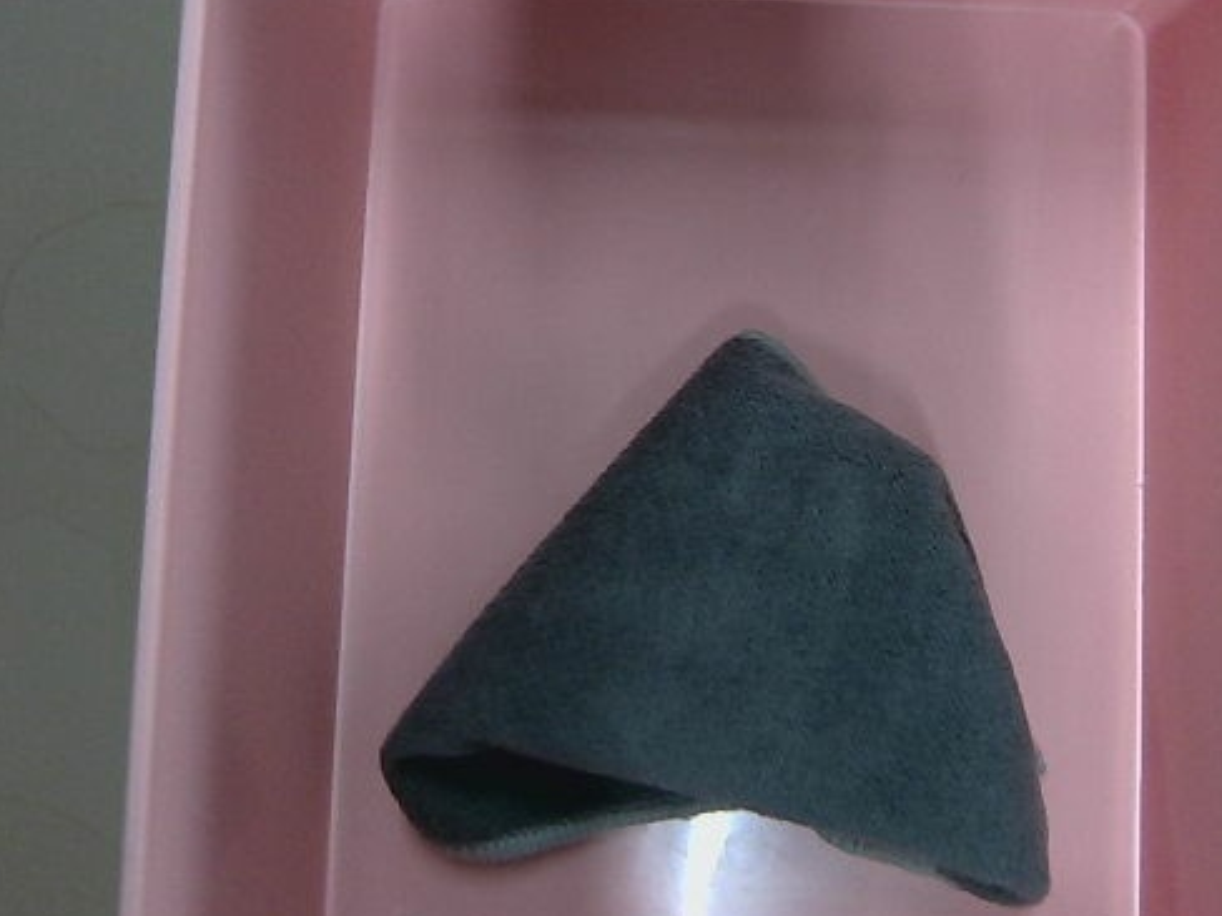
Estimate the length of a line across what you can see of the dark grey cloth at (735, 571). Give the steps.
Real size: about 12.4 cm
Edges: (716, 808), (754, 335)
Size in the image = sqrt((754 - 716)^2 + (808 - 335)^2) = 475 px
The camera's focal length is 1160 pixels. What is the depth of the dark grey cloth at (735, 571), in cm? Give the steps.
Distance from the camera = focal length * real size / size in the image = 1160 * 12.4 / 475 = 30.3 cm
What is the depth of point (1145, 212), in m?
0.34
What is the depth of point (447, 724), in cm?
29.4
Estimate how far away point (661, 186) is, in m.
0.34
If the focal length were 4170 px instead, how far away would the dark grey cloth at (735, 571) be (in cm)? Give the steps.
Distance from the camera = focal length * real size / size in the image = 4170 * 12.4 / 475 = 108.9 cm
